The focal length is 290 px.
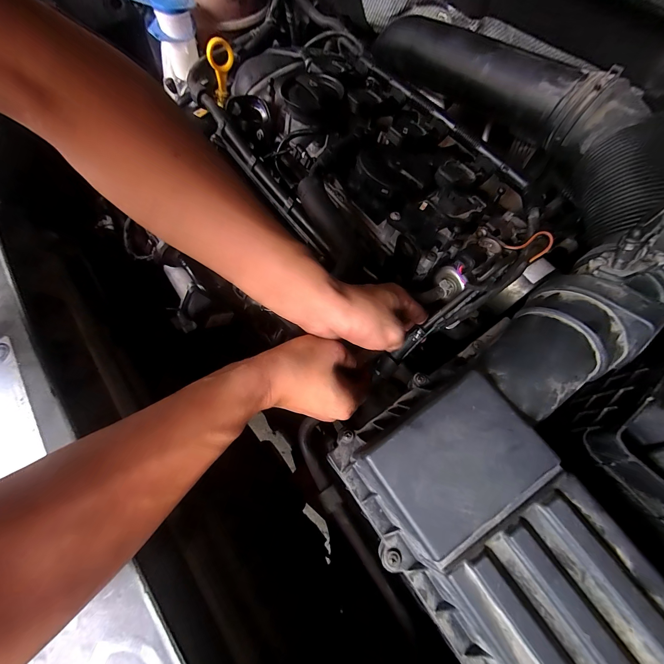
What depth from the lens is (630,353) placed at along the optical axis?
24.0cm

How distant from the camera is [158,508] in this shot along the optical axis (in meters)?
0.174

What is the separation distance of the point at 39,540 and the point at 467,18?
0.747 meters

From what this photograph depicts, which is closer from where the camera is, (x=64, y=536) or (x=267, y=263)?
(x=64, y=536)

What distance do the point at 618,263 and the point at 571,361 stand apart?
0.091 metres

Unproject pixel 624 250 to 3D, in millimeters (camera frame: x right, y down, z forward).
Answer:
(226, -63, 227)

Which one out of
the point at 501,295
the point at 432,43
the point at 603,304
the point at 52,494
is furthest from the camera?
the point at 432,43

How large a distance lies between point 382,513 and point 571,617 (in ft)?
0.413

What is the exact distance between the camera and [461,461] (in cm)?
20.6

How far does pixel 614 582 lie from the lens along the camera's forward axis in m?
0.174

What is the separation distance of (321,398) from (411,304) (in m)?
0.132

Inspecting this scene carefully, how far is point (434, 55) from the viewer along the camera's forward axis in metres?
0.433

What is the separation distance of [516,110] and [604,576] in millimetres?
484

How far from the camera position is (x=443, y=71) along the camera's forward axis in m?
0.423

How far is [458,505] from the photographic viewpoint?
0.655ft

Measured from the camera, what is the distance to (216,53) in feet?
1.514

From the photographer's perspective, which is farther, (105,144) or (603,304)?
(603,304)

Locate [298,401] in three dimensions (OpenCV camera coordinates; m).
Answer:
(-0.028, 0.057, 0.241)

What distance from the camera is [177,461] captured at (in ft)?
0.598

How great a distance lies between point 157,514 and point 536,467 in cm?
24.5

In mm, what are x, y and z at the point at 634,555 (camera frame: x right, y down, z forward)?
(188, 139, 182)

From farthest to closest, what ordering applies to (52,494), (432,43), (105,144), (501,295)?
(432,43)
(501,295)
(105,144)
(52,494)
